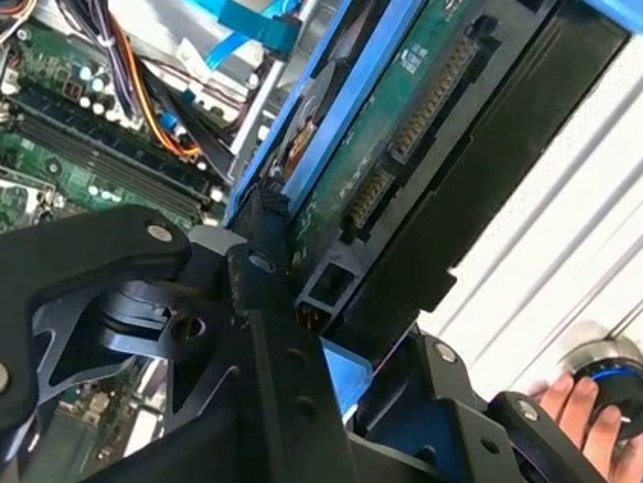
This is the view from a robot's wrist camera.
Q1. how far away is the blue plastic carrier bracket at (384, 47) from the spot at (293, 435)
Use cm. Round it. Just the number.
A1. 9

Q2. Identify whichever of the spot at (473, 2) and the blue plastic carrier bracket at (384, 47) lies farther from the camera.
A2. blue plastic carrier bracket at (384, 47)

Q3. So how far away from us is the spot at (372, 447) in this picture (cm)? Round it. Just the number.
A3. 9

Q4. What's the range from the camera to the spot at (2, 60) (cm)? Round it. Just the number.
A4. 37

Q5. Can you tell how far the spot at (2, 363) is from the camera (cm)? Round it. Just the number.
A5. 7

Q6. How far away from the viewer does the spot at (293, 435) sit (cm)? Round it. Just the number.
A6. 8

